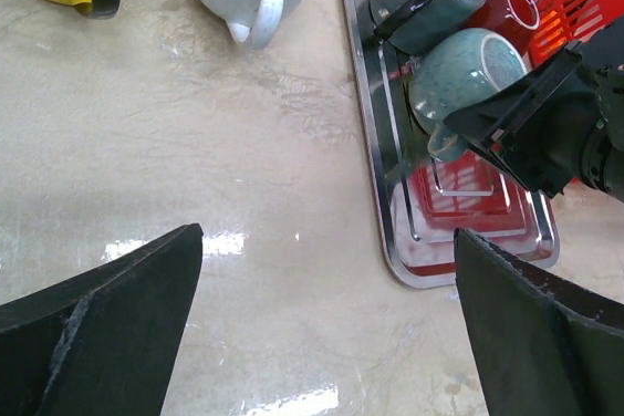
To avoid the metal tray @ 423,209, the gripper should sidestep left.
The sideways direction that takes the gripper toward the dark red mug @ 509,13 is right.
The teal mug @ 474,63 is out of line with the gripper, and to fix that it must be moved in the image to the left.
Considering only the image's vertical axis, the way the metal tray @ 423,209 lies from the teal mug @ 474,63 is down.
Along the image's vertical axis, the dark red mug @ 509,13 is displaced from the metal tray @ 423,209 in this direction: up.
